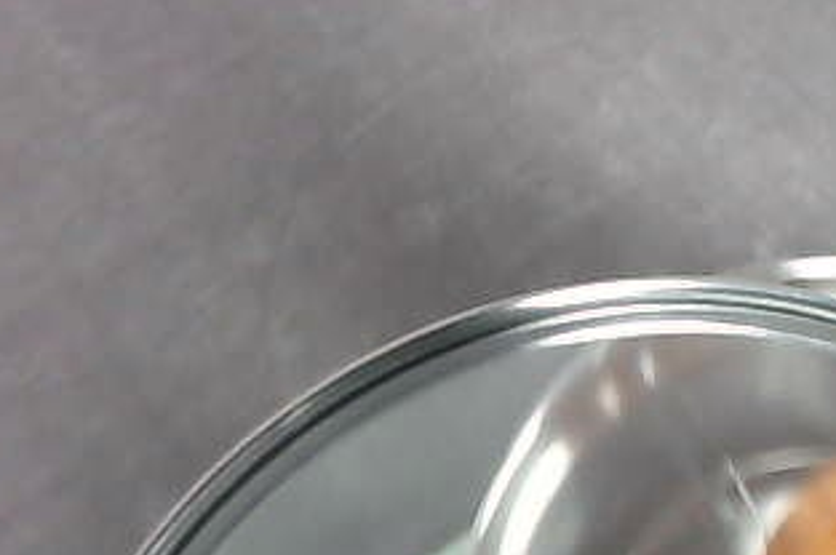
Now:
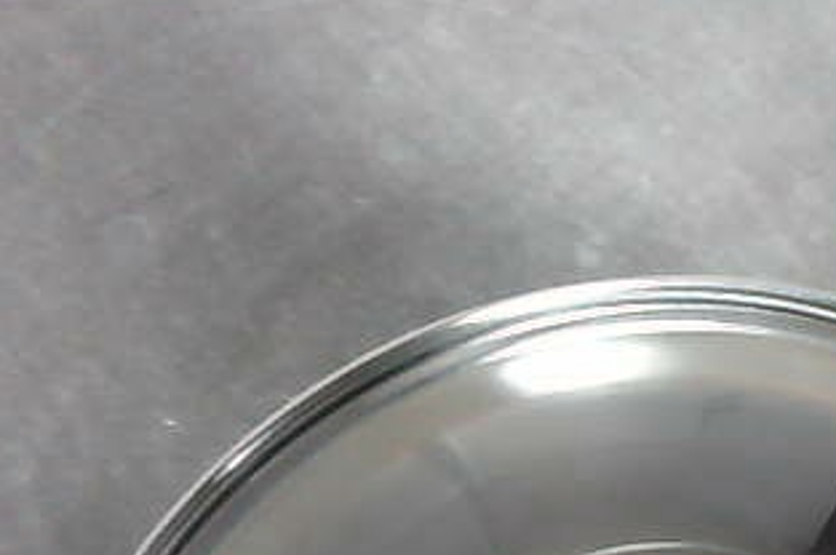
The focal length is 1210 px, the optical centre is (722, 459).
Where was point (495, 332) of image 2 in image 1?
moved
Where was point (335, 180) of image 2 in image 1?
[570, 183]
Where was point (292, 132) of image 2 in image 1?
[538, 144]
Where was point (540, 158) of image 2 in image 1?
[729, 172]
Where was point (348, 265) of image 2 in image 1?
[579, 249]
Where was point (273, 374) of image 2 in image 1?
hidden
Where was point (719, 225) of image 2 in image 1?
out of view
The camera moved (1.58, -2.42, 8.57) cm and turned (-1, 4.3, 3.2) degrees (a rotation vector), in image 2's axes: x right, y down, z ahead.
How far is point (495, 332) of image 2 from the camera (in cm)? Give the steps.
In image 1: it moved, so can't triangulate
Depth by eye ≈ 16.9 cm
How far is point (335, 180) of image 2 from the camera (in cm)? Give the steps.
In image 1: (570, 183)
Lens distortion: small
Without the rotation = (570, 183) rotated by (1, -4.3, -3.2) degrees = (460, 169)
Shift in x = 460 - 335 = 125 px
Pixels from centre = 460 - 722 = -262 px
Depth = (focal length * move right - pixels from centre * move ahead) / shift = (1210 * 1.58 - (-262) * 8.57) / 125 = (1911.8 - (-2245.34)) / 125 = 4157.14 / 125 = 33.3 cm
